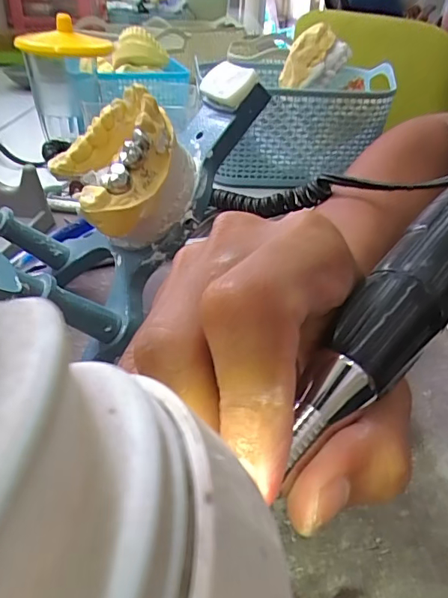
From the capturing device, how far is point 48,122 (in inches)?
17.71

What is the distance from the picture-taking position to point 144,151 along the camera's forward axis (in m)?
0.188

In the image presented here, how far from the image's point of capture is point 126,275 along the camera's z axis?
21.5 centimetres

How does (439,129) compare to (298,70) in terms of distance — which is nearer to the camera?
(439,129)

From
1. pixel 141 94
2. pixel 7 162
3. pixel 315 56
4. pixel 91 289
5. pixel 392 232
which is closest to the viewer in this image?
pixel 141 94

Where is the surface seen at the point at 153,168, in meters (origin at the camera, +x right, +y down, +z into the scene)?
(-0.029, -0.053, 0.192)

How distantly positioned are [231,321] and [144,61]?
532 millimetres

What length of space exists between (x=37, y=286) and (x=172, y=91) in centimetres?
38.5

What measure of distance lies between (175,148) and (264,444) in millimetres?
142

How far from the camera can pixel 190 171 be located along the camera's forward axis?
0.688 feet

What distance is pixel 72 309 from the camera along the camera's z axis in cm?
18.9

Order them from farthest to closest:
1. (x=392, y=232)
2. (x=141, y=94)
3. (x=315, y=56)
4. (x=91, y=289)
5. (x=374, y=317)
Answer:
(x=315, y=56) → (x=91, y=289) → (x=392, y=232) → (x=141, y=94) → (x=374, y=317)

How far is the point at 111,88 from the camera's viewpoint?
486 millimetres

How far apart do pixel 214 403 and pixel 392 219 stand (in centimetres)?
17.7

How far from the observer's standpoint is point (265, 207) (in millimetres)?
305

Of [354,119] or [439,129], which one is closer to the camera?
[439,129]

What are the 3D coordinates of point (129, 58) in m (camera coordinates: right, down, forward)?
(-0.108, -0.273, 0.542)

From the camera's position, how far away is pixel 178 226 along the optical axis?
21.0 centimetres

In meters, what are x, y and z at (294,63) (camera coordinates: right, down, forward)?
(0.055, -0.185, 0.373)

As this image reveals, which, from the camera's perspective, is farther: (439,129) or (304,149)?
(304,149)

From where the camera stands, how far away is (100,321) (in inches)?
7.77

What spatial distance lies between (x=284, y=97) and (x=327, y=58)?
0.048 metres

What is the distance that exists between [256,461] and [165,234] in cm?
13.1
